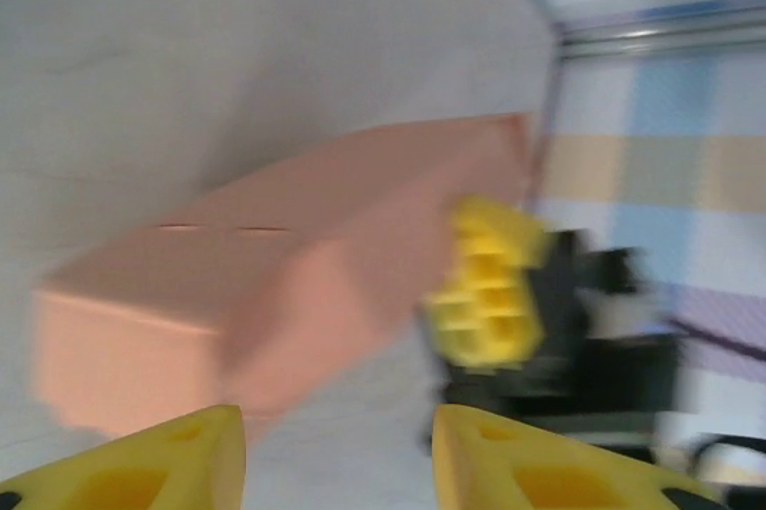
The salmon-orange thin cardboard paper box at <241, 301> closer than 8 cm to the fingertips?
yes
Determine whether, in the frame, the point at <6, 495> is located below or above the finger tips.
below
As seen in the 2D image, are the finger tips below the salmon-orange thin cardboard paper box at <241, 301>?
yes
